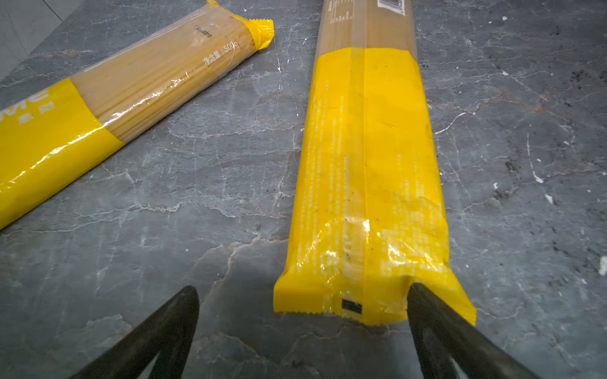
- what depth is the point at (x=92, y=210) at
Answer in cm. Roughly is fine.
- 14cm
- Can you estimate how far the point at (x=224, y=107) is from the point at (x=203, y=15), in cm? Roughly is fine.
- 9cm
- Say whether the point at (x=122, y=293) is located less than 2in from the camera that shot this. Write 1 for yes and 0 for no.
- 0
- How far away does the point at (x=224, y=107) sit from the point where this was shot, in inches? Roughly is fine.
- 7in
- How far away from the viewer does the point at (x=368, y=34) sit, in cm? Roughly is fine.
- 16cm
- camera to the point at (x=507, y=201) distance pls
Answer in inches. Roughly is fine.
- 5in
